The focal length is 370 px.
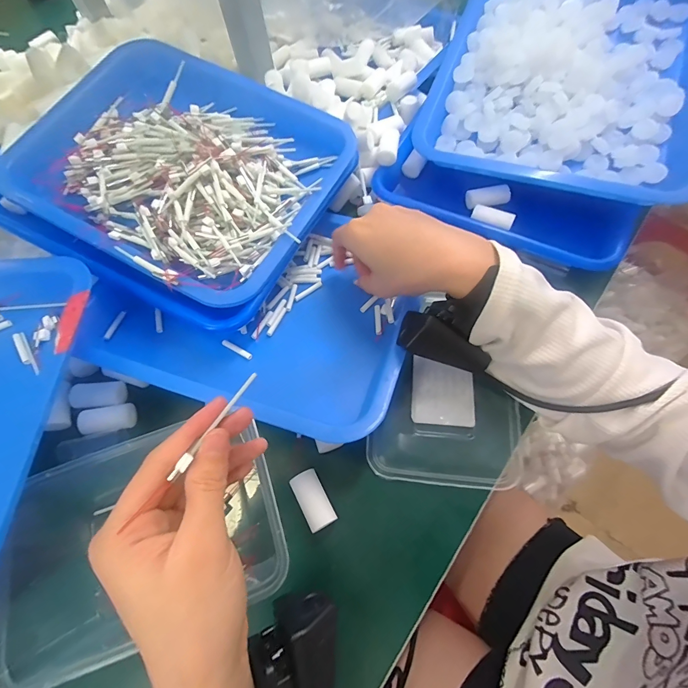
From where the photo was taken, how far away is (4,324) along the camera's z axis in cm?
29.4

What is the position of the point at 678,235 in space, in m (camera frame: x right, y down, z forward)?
(0.761, -0.248, 0.835)

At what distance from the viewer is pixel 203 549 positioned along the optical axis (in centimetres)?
16.6

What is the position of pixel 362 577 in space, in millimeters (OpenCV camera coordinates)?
(13, 165, 259)

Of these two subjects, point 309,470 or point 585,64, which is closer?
point 309,470

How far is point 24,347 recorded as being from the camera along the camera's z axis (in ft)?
0.923

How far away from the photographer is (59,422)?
308mm

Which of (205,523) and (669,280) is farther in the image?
(669,280)

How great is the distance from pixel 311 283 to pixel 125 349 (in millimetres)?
179

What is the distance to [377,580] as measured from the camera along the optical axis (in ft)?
0.851

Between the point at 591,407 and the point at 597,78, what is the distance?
0.330 m

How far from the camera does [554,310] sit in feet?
0.798

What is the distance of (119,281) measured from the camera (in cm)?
30.8

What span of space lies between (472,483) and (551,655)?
0.208m

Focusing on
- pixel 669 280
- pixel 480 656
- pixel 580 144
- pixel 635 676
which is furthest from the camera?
pixel 669 280

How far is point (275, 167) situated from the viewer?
1.130ft

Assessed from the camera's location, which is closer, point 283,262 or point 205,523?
point 205,523

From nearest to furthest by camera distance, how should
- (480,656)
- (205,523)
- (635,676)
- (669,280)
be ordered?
(205,523) → (635,676) → (480,656) → (669,280)

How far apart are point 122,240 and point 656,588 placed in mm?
518

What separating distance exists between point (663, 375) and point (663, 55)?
373 mm

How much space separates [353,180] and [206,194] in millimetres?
153

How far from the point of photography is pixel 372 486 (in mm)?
284

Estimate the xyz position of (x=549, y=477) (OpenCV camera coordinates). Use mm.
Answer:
(376, 244, 669)
